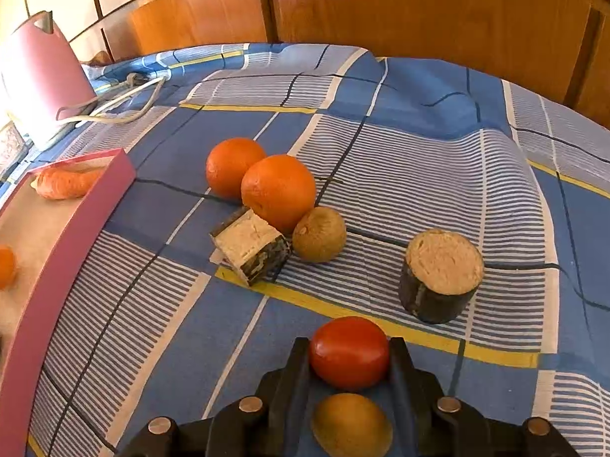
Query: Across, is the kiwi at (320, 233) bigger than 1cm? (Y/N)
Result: Y
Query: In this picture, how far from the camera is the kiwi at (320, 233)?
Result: approx. 13.9cm
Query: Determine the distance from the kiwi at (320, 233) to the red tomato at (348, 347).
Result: approx. 5.6cm
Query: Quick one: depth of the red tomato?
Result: approx. 10.7cm
